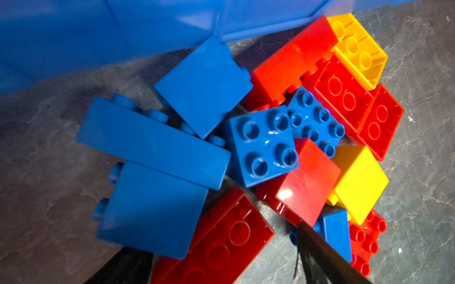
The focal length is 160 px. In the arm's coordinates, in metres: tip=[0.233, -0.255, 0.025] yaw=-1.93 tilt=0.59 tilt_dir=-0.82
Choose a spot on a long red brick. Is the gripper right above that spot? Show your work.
Long red brick: at (221, 241)
Spot straight below the gripper: (226, 230)
Offset right in the picture ≈ -0.005 m
Offset up in the picture ≈ -0.002 m
Picture right, in the arm's axes = (cos(yaw), sin(yaw)) = (cos(-1.93), sin(-1.93)) = (-0.352, -0.936)
Picture up, in the arm's axes = (-sin(yaw), cos(yaw)) = (0.936, -0.352)
Move = offset right * picture right + offset up * picture up = -0.005 * (-0.352, -0.936) + (-0.002) * (0.936, -0.352) = (0.000, 0.005) m
New position = tip + move = (0.233, -0.255) + (0.000, 0.005) = (0.233, -0.250) m
Distance to move = sqrt(0.000^2 + 0.005^2) = 0.005 m
Lined up (within 0.02 m)? 0.005 < 0.02, so yes
